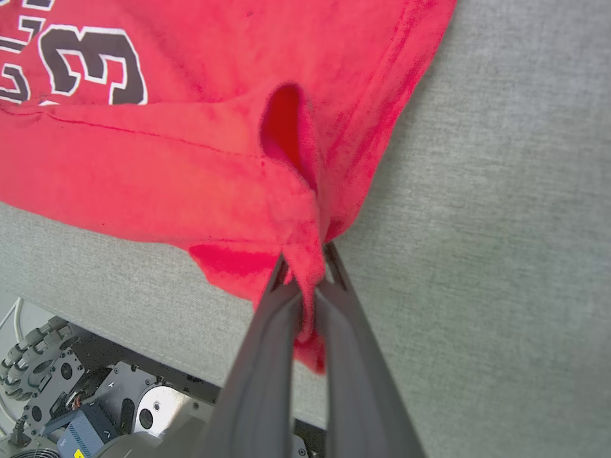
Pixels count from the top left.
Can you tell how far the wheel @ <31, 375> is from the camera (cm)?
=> Maybe 48.3 cm.
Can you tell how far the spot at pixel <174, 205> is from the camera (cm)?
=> Maybe 14.7 cm.
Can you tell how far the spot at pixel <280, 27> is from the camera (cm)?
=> Maybe 13.5 cm.
